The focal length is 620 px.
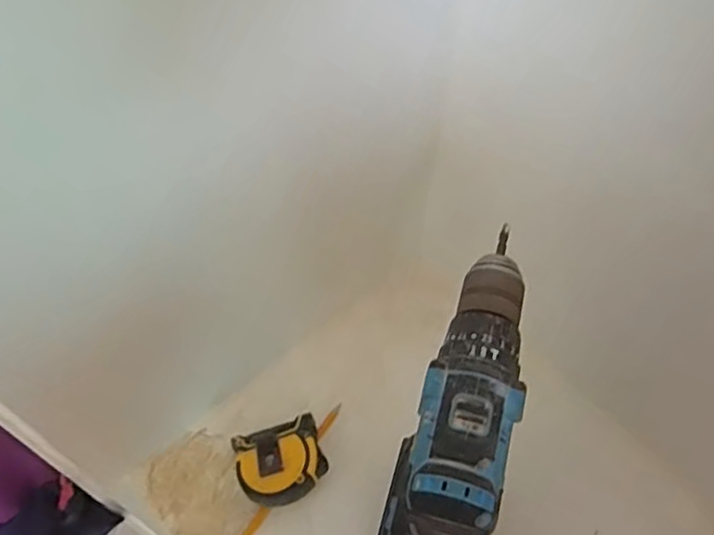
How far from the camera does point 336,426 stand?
60.2 cm

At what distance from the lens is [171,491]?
22.75 inches

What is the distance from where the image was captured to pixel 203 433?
1.999ft

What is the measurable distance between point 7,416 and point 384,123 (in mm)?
360

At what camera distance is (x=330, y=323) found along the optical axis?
65.1 centimetres

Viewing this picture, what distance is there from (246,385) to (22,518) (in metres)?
0.218

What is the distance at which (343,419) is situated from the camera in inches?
23.92

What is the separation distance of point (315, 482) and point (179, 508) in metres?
0.127

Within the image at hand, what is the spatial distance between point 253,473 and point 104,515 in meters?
0.216

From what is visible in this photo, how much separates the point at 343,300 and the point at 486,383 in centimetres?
31.5

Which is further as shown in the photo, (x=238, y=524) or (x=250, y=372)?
(x=250, y=372)

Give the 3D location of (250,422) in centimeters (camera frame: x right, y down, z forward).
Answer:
(-10.5, 15.3, 61.5)

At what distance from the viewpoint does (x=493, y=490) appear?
0.327m

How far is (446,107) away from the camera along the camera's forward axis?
548mm

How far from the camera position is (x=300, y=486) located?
0.544 meters

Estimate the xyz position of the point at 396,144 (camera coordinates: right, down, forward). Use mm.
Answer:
(36, -111, 561)

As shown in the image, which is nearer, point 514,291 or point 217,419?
point 514,291

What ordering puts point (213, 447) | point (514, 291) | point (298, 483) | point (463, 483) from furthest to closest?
1. point (213, 447)
2. point (298, 483)
3. point (514, 291)
4. point (463, 483)

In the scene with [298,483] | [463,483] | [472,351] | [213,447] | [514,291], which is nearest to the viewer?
[463,483]

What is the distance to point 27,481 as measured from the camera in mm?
528

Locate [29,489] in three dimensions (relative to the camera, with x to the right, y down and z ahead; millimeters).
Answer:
(-277, 188, 535)

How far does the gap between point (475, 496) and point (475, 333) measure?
3.68 inches

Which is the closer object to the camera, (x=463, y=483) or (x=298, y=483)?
(x=463, y=483)
